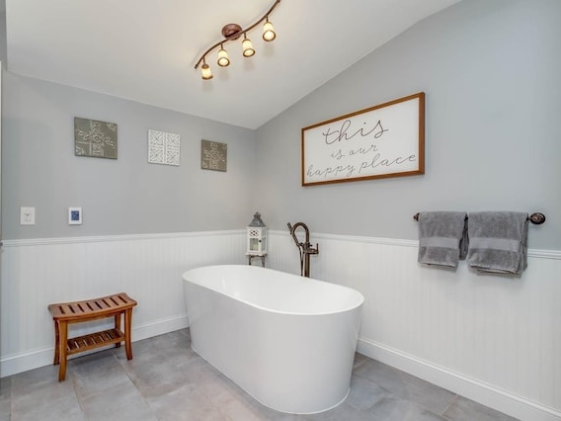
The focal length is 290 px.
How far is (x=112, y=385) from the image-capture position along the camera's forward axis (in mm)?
1849

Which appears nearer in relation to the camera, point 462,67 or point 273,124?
point 462,67

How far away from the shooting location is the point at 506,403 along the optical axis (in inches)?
66.0

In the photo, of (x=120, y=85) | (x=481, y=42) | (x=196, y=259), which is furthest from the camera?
(x=196, y=259)

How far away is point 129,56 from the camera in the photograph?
2051 mm

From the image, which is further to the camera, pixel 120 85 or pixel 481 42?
pixel 120 85

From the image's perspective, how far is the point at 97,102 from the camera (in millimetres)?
2301

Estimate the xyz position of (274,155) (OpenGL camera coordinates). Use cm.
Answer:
(-7, 60, -316)

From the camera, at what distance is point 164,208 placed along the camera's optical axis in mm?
2680

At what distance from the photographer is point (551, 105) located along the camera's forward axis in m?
1.55

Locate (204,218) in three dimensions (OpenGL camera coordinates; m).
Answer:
(-0.78, -0.09, -2.97)

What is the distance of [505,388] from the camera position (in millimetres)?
1688

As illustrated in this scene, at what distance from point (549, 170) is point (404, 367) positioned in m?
1.54

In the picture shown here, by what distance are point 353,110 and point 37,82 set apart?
2383 mm

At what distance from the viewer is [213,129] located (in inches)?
119

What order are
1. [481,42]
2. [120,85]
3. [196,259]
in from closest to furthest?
1. [481,42]
2. [120,85]
3. [196,259]

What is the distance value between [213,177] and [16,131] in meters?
1.56

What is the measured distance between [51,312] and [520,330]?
291 cm

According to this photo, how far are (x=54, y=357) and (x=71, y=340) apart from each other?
0.19 metres

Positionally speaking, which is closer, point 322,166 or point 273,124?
point 322,166

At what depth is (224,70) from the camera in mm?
2354

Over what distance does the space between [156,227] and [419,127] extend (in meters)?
2.30

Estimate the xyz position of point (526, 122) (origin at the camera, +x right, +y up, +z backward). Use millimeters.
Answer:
(1350, 485, -1620)
